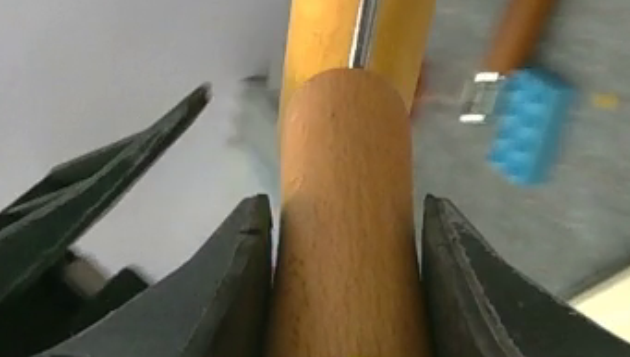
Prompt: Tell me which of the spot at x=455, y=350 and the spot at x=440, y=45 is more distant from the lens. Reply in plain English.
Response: Of the spot at x=455, y=350 and the spot at x=440, y=45, the one sitting further away is the spot at x=440, y=45.

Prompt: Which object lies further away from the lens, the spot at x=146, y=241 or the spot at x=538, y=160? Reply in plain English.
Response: Between the spot at x=146, y=241 and the spot at x=538, y=160, the object deeper in the scene is the spot at x=146, y=241.

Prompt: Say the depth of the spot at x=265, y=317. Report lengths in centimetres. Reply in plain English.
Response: The estimated depth of the spot at x=265, y=317 from the camera is 10.5 cm.

